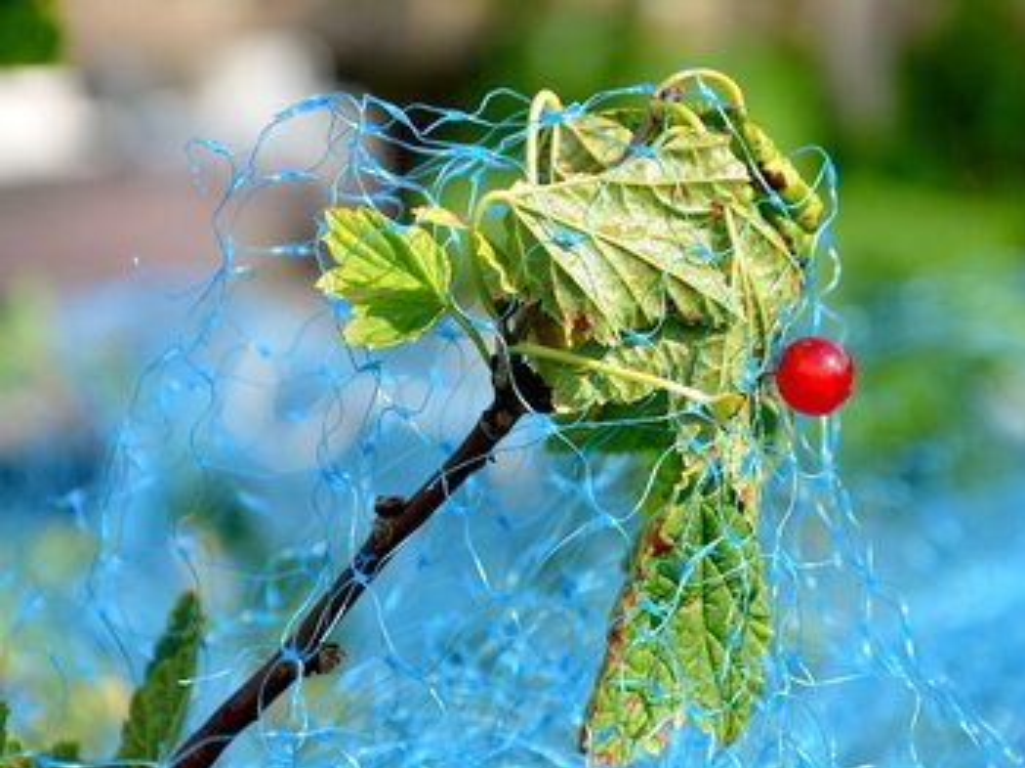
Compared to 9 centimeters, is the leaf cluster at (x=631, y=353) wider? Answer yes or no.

No.

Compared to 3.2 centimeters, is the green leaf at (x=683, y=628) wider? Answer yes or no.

No.

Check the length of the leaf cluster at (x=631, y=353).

7.6 centimeters.

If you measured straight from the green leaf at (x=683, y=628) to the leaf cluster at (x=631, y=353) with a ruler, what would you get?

3.3 centimeters.

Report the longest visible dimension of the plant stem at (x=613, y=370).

2.3 centimeters.

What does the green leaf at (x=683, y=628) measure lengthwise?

3.4 centimeters.

